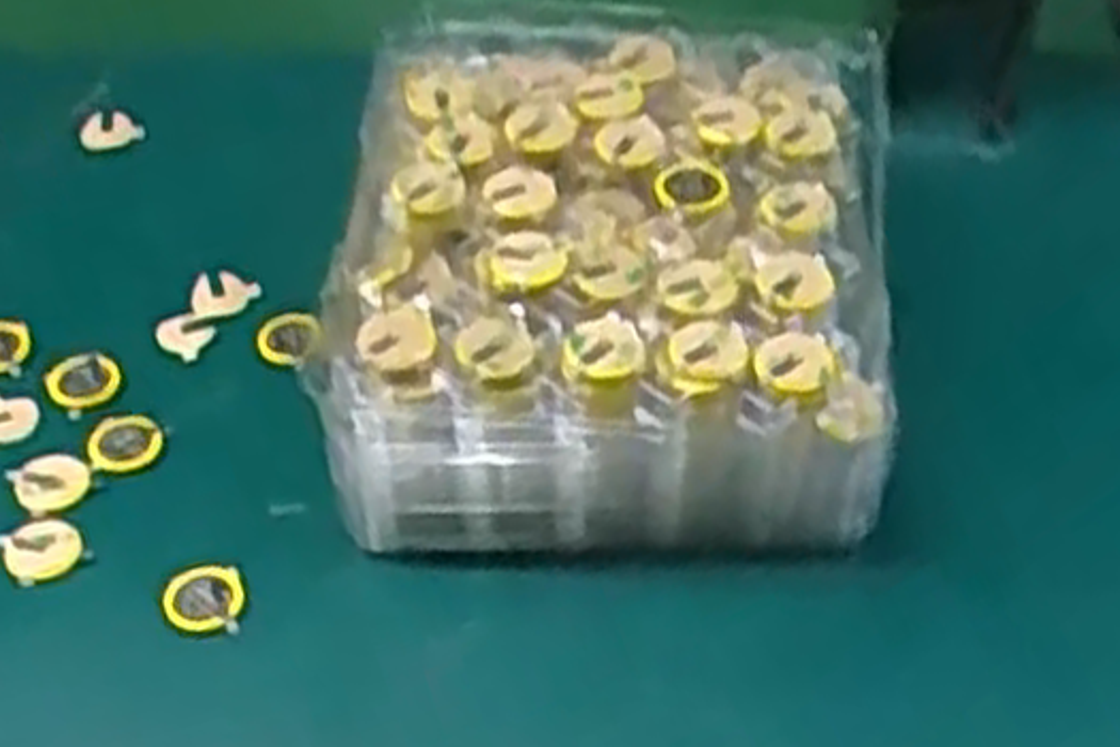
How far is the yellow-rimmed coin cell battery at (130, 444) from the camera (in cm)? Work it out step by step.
Edge pixels: (85, 445), (165, 445)
Actual span ≈ 2.2 cm
Span in the image = 165 − 85 = 80 px
Focal length ≈ 1630 px
Depth = focal length × actual span ÷ span in the image = 1630 × 2.2 ÷ 80 = 44.8 cm
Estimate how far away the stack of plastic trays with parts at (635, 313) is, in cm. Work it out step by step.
Edge pixels: (301, 367), (892, 364)
Actual span ≈ 17.0 cm
Span in the image = √((892 − 301)² + (367 − 364)²) = 591 px
Depth = focal length × actual span ÷ span in the image = 1630 × 17.0 ÷ 591 = 46.9 cm
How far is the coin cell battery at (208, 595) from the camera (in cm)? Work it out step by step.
Edge pixels: (160, 598), (247, 598)
Actual span ≈ 2.2 cm
Span in the image = 247 − 160 = 87 px
Depth = focal length × actual span ÷ span in the image = 1630 × 2.2 ÷ 87 = 41.2 cm
